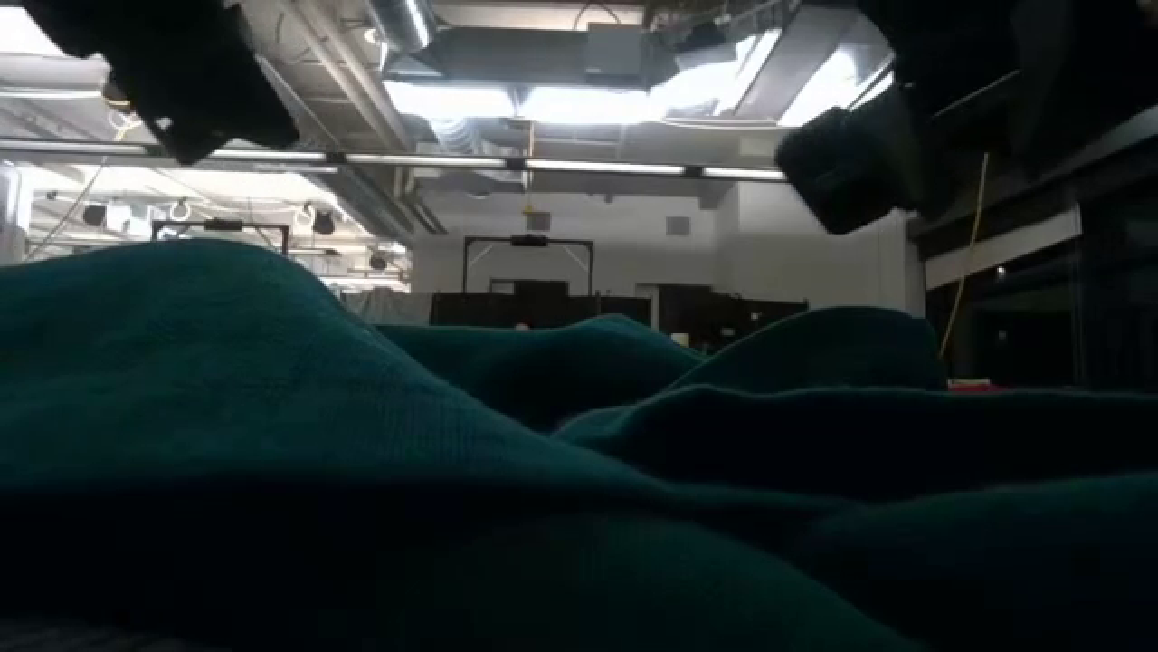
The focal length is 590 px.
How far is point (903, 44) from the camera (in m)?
0.272
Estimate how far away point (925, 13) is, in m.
0.259
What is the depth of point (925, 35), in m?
0.266
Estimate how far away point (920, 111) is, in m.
0.269
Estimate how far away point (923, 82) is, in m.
0.266
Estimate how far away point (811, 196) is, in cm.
31.4
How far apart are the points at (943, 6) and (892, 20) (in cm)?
1.9
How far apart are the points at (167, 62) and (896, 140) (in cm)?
28.4
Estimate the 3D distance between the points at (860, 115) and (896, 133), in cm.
2.1
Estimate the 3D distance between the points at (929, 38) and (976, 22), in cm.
2.4
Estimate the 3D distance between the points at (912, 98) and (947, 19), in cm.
3.3
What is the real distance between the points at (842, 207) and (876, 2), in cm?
10.3
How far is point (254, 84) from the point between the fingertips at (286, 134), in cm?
2.0
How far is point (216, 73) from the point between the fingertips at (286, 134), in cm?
3.0
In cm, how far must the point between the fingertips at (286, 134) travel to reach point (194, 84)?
3.3
